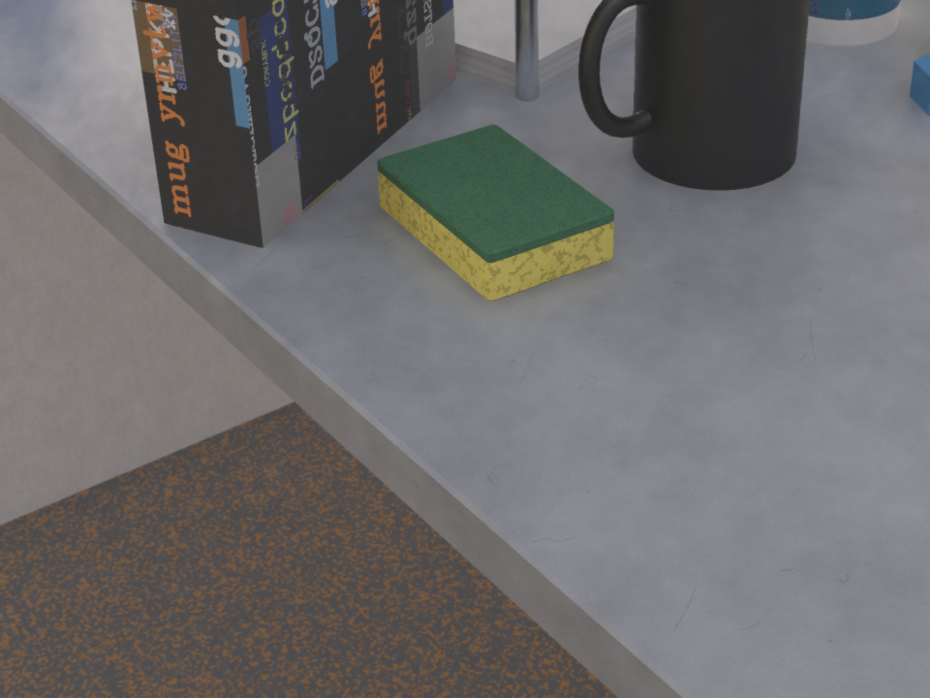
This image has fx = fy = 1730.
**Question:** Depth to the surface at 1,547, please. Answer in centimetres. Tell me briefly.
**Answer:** Estimated at 175.0 cm.

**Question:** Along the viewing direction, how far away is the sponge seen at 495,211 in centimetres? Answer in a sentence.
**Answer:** It's about 76.3 cm away.

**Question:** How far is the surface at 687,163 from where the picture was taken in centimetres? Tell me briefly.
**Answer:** Roughly 82.2 cm from the viewpoint.

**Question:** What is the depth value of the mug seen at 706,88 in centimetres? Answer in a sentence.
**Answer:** The camera is 79.7 cm from the mug seen at 706,88.

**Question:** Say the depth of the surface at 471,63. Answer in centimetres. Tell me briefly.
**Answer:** Estimated at 93.2 cm.

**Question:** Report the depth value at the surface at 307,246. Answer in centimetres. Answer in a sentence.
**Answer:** The camera is 79.4 cm from the surface at 307,246.

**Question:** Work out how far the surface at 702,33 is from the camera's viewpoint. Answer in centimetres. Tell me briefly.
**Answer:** Maybe 78.2 cm.

